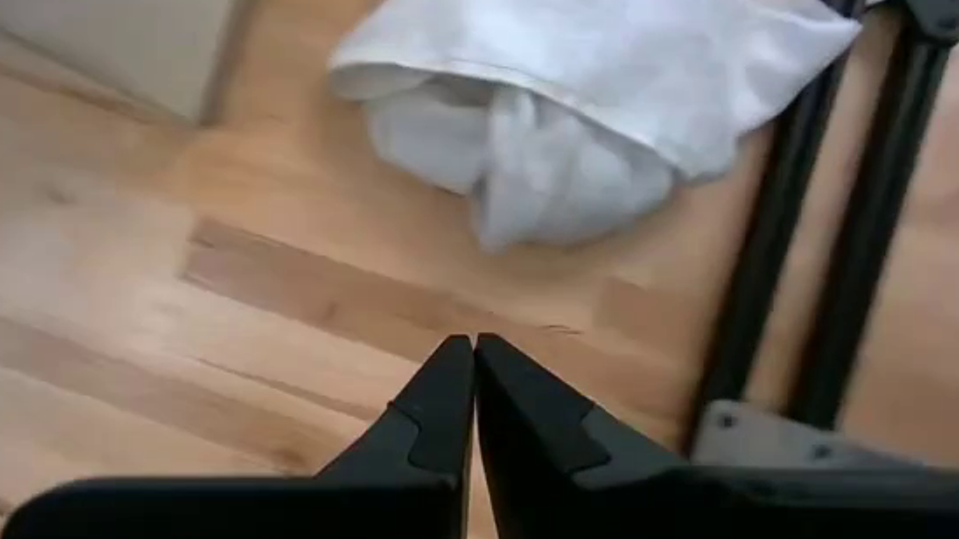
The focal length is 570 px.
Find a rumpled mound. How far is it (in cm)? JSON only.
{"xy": [599, 69], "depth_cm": 27.5}
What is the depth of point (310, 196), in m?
0.36
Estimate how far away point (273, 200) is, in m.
0.36
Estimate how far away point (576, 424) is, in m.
0.07
